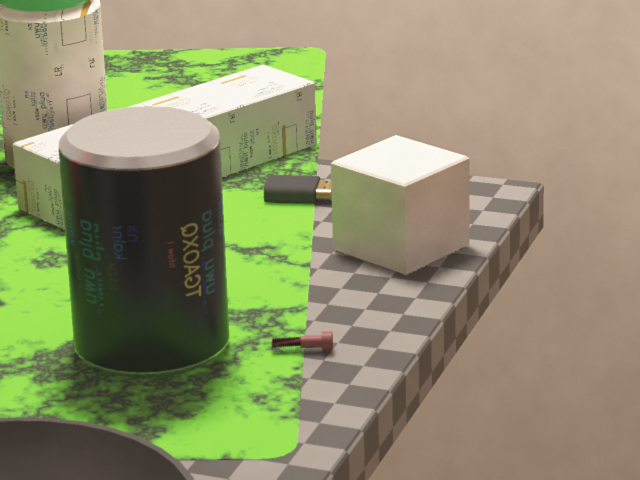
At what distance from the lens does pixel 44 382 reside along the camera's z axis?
1.03 meters

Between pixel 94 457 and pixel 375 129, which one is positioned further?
pixel 375 129

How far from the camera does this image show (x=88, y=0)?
1.24 m

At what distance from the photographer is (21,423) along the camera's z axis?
0.93 m

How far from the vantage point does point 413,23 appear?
5.339 ft

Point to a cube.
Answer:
(400, 204)

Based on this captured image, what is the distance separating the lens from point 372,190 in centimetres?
112.7

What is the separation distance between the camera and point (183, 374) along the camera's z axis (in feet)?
3.40

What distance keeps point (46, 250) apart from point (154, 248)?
0.601ft

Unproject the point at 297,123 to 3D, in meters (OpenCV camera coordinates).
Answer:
(-0.013, -0.067, 1.288)

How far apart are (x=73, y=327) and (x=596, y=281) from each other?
2.260 feet

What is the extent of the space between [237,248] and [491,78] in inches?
19.68

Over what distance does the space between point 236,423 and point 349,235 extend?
18.9 centimetres

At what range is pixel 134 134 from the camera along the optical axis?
1.01 m

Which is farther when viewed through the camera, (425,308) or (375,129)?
(375,129)

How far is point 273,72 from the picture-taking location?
1305 mm

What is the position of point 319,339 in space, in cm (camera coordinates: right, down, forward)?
(0.0, 4.7, 105.0)

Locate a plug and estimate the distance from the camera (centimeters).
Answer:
[296,189], 121.7 centimeters
